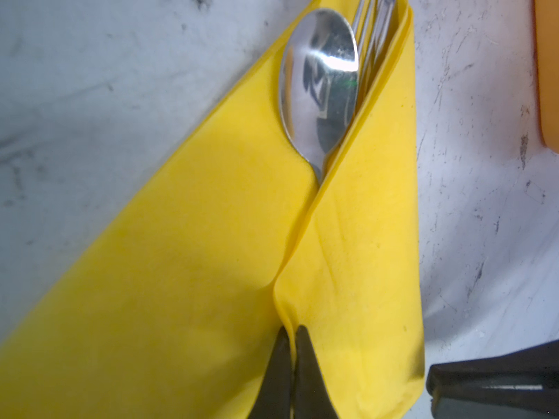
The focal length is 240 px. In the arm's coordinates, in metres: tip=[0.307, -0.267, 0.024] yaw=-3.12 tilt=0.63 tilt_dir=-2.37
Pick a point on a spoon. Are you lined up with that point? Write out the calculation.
Spoon: pixel (318, 86)
Spot straight below the gripper: (287, 337)
Gap right in the image: about 0.004 m
Gap up in the image: about 0.090 m
Image right, in the arm's axes = (cos(yaw), sin(yaw)) = (cos(-3.12), sin(-3.12)) = (-1.000, -0.022)
Image up, in the arm's axes = (-sin(yaw), cos(yaw)) = (0.022, -1.000)
Move = gap right * image right + gap up * image up = 0.004 * (-1.000, -0.022) + 0.090 * (0.022, -1.000) = (-0.002, -0.090) m
Goal = tip + move = (0.307, -0.267) + (-0.002, -0.090) = (0.305, -0.357) m
Distance to move = sqrt((-0.002)^2 + (-0.090)^2) = 0.090 m
Lined up (within 0.02 m)? 0.090 >= 0.02, so no
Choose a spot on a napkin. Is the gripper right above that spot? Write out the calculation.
Napkin: pixel (236, 250)
Spot straight below the gripper: (287, 337)
Gap right in the image: about -0.022 m
Gap up in the image: about 0.036 m
Image right, in the arm's axes = (cos(yaw), sin(yaw)) = (cos(-3.12), sin(-3.12)) = (-1.000, -0.022)
Image up, in the arm's axes = (-sin(yaw), cos(yaw)) = (0.022, -1.000)
Move = gap right * image right + gap up * image up = -0.022 * (-1.000, -0.022) + 0.036 * (0.022, -1.000) = (0.023, -0.036) m
Goal = tip + move = (0.307, -0.267) + (0.023, -0.036) = (0.330, -0.303) m
Distance to move = sqrt(0.023^2 + (-0.036)^2) = 0.043 m
Lined up (within 0.02 m)? 0.043 >= 0.02, so no
